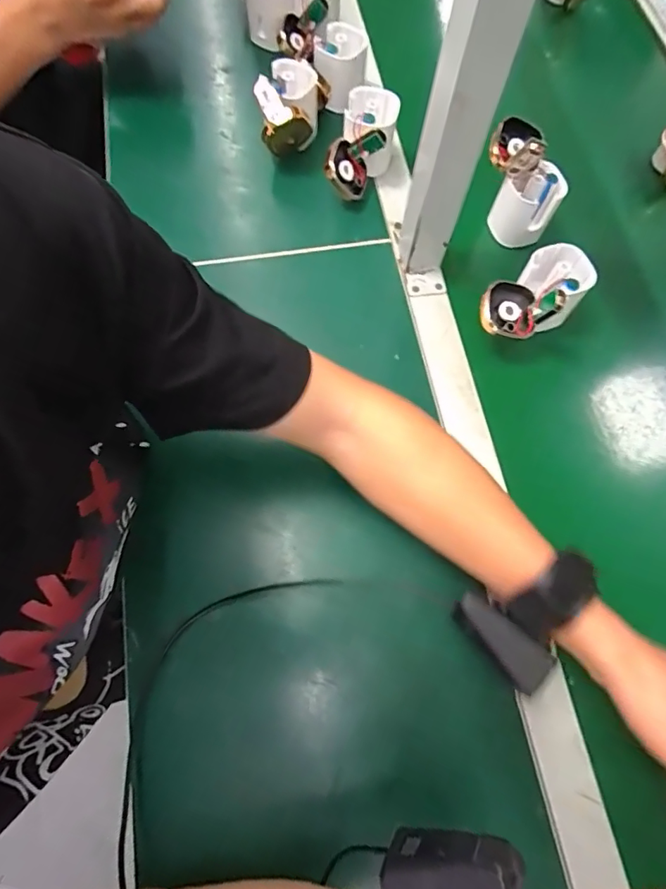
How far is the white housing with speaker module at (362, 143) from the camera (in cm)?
52.5
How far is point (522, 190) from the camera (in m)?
0.462
